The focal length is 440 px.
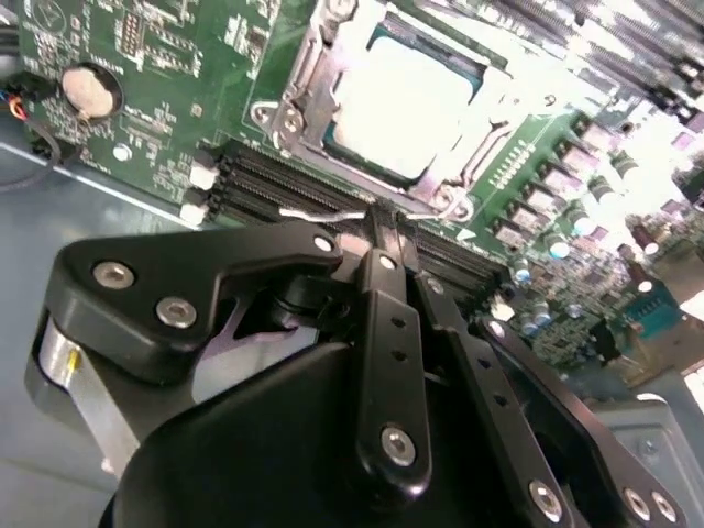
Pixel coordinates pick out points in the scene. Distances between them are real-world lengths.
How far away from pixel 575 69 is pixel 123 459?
0.561 ft

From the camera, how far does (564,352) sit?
0.242 metres

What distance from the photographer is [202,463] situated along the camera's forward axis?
0.055m

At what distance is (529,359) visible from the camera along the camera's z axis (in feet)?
0.364

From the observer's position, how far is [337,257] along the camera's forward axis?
11.2 centimetres

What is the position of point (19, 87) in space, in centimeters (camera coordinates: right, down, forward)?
(-12.7, -6.7, 16.5)

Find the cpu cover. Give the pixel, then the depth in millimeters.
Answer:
(299, 86), 160 millimeters

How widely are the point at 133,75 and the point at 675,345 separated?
0.858 feet

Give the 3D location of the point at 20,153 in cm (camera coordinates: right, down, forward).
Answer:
(-14.6, -4.8, 19.1)

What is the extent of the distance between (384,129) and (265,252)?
0.089 metres

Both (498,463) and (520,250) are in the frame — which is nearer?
(498,463)

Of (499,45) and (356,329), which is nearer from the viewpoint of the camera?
(356,329)

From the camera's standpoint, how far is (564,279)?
0.210m

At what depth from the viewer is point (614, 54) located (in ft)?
0.476

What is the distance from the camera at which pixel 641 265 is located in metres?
0.198

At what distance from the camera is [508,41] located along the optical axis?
0.146 metres

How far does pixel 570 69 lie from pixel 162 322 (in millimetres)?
154

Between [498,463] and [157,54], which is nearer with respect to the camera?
[498,463]
